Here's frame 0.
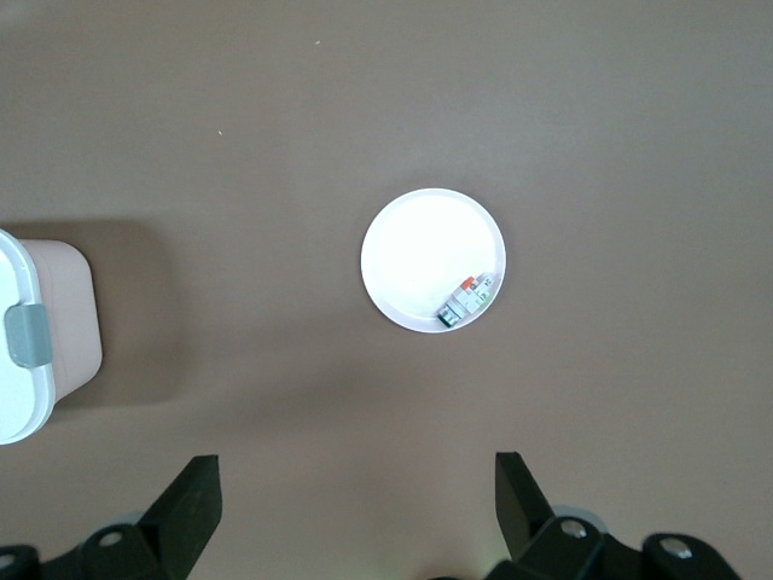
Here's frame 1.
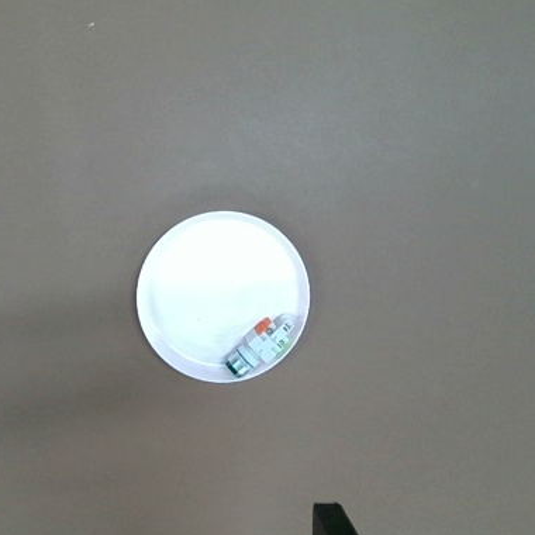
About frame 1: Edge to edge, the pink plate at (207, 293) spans 18.7 cm.
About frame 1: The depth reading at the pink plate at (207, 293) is 59.8 cm.
